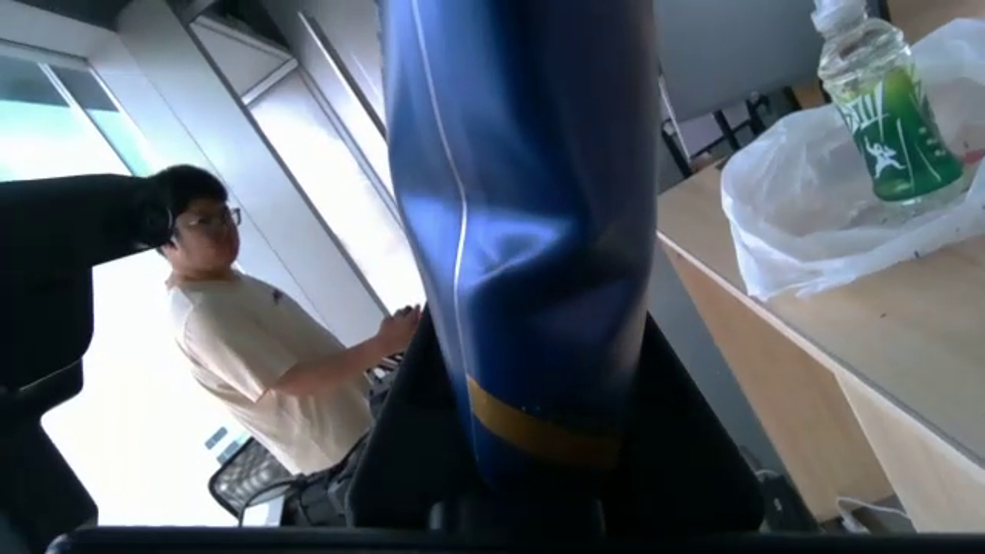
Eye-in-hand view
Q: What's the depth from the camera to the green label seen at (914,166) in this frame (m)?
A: 0.544
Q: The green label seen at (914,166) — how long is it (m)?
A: 0.129
